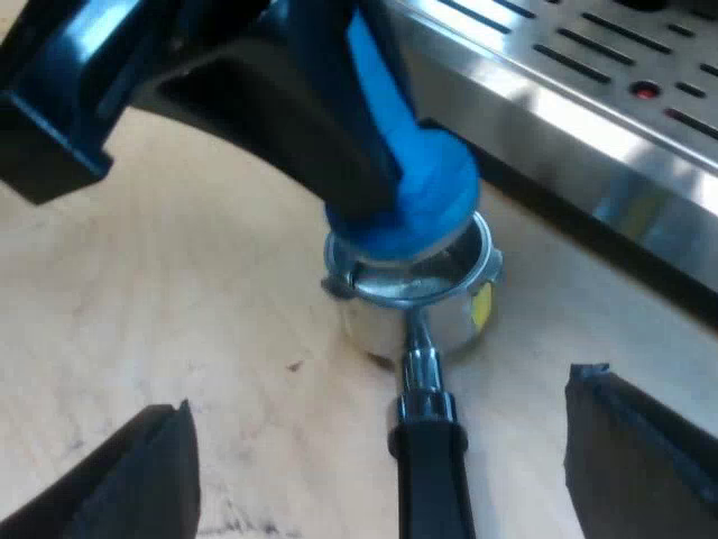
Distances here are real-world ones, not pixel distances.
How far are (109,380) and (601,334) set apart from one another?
0.19 m

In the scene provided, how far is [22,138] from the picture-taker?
111 millimetres

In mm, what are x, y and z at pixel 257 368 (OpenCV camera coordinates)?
(-43, 33, 262)

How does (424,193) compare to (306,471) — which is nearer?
(424,193)

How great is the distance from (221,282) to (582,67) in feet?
0.56

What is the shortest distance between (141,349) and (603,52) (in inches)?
8.55

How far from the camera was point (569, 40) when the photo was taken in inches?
11.01

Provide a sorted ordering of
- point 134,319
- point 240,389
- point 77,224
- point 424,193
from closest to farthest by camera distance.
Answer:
1. point 424,193
2. point 240,389
3. point 134,319
4. point 77,224

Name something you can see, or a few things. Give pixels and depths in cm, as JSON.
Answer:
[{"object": "wooden table", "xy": [168, 303], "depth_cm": 28.6}, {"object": "metal holder", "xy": [432, 303], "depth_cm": 21.9}, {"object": "red float", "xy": [645, 90], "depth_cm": 26.1}]

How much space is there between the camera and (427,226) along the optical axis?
7.86 inches

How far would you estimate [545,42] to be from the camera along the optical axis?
11.03 inches

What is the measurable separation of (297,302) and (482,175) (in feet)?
0.35

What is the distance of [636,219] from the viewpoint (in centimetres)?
24.7

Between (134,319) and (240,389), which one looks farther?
(134,319)

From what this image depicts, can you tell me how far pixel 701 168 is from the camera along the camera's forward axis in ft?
0.76

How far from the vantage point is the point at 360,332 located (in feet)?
0.77

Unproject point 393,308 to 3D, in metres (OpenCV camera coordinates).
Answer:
(0.008, 0.008, 0.218)

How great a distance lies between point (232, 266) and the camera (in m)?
0.29
